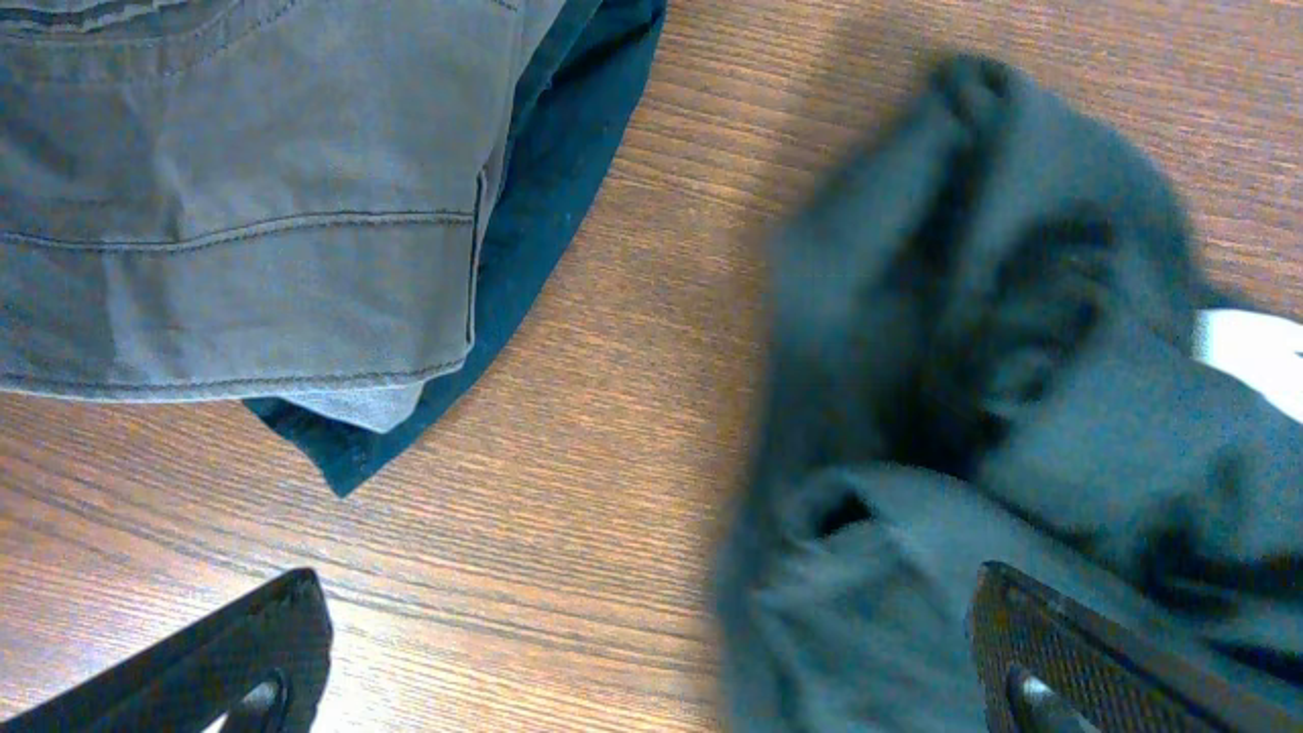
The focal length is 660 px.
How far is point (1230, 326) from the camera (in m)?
0.218
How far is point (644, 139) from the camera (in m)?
0.229
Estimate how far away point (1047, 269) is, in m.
0.210
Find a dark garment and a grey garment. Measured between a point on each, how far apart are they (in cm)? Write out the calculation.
Dark garment: pixel (1002, 424), depth ~ 20.7 cm
Grey garment: pixel (251, 141), depth ~ 14.6 cm
Gap across the image ~ 21.1 cm
Depth gap = 20.7 - 14.6 = 6.1 cm
Straight-line distance = sqrt(gap across the image**2 + depth gap**2) = sqrt(21.1**2 + 6.1**2) = 22.0 cm
